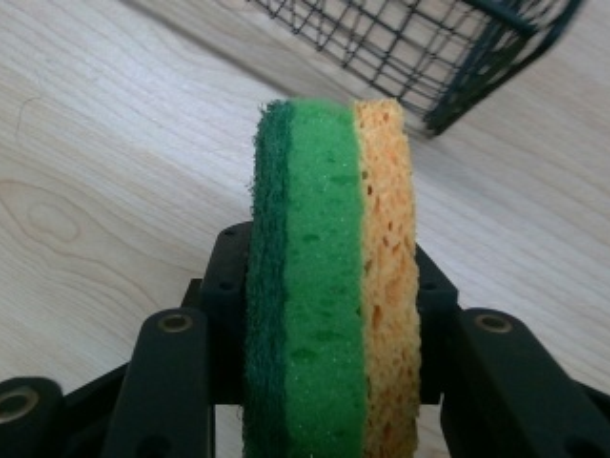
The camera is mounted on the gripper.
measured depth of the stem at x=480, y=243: not visible
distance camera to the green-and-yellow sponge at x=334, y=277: 6.5 centimeters
